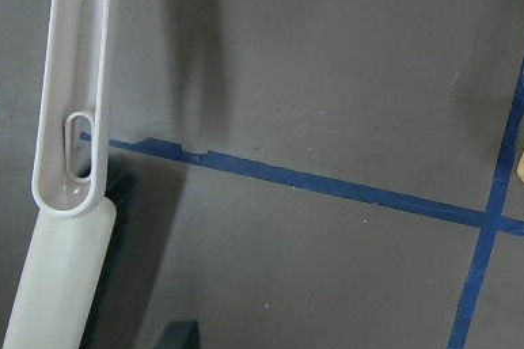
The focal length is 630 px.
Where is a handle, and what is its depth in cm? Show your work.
Position in the image: (68, 246)
Opposite edges: (14, 305), (85, 324)
Apparent span = sqrt((85 - 14)^2 + (324 - 305)^2) = 73 px
Real span: about 4.0 cm
Depth = focal length * real span / apparent span = 630 * 4.0 / 73 = 34.5 cm
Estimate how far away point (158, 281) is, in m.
0.385
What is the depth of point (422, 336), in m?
0.390
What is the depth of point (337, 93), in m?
0.368
